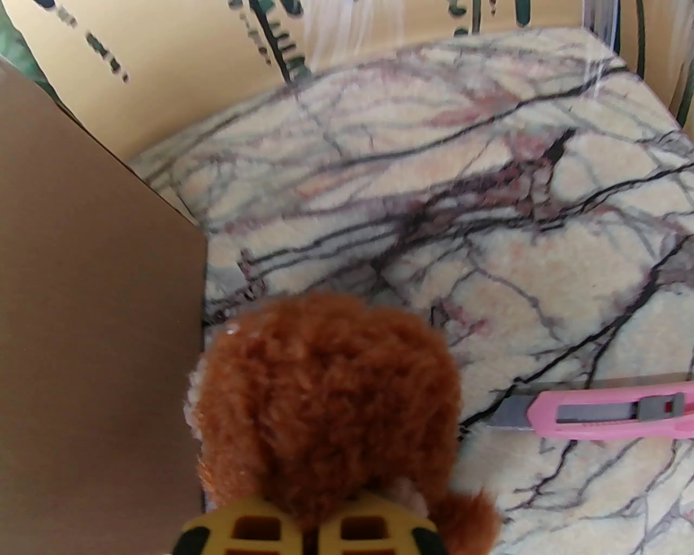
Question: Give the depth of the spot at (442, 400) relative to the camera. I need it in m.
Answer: ~0.092 m

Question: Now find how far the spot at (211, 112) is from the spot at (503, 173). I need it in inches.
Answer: ~12.1 in

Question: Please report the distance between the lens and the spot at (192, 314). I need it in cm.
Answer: ~23.7 cm

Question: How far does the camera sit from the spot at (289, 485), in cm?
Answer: ~7.3 cm

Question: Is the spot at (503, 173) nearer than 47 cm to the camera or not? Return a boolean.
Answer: True

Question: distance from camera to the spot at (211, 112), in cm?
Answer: ~36.2 cm

